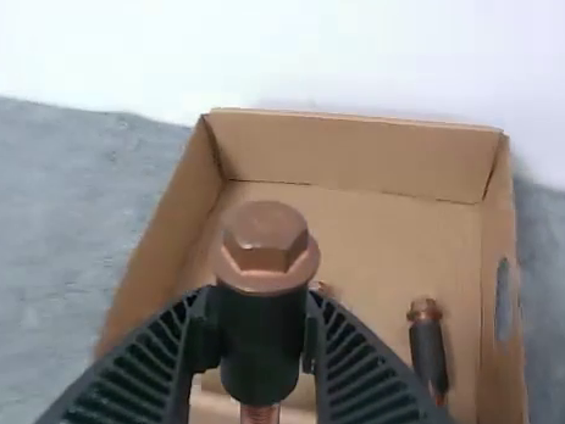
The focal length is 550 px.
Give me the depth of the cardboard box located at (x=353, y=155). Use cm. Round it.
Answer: 37
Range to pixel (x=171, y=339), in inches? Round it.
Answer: 4
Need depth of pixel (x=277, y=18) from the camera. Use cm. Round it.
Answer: 37
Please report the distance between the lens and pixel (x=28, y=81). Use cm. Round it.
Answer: 50
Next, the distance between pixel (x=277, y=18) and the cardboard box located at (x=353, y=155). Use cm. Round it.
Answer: 10
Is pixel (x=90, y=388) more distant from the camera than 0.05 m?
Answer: yes
